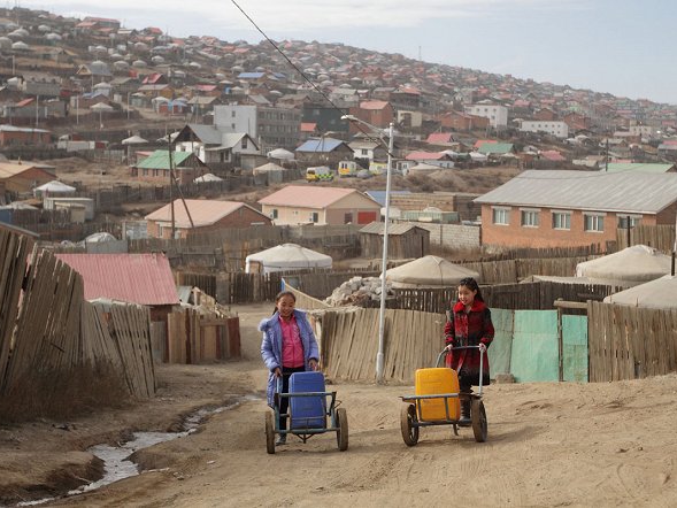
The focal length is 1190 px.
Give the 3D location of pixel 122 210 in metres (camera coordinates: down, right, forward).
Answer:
(-2.82, -14.12, 77.57)

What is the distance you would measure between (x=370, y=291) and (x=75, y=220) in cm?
4208

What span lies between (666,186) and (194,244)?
20.4 meters

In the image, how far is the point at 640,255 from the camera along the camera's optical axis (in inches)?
1204

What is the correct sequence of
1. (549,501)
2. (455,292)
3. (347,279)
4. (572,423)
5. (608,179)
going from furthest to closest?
1. (608,179)
2. (347,279)
3. (455,292)
4. (572,423)
5. (549,501)

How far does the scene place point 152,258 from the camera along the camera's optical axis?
98.9 ft

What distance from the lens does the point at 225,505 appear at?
9.42 metres

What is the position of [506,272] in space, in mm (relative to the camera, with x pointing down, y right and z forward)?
(588, 5204, 36756)

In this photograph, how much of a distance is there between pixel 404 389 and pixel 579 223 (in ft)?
114

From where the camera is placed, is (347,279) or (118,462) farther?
(347,279)

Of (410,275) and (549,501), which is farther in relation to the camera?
(410,275)

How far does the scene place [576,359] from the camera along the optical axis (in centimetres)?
1878

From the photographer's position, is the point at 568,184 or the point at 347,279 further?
the point at 568,184

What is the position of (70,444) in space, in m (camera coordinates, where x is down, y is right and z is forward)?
(2.10, -2.95, 13.08)

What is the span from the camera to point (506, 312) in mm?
20158

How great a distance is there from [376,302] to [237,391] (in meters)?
7.54

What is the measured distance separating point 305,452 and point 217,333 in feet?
50.2

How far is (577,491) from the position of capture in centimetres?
874

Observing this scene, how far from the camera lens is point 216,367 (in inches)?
1012

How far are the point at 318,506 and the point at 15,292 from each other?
602cm

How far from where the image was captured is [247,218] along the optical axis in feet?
205

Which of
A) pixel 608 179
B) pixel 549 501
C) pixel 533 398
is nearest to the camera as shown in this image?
pixel 549 501

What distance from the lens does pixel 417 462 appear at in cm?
1068
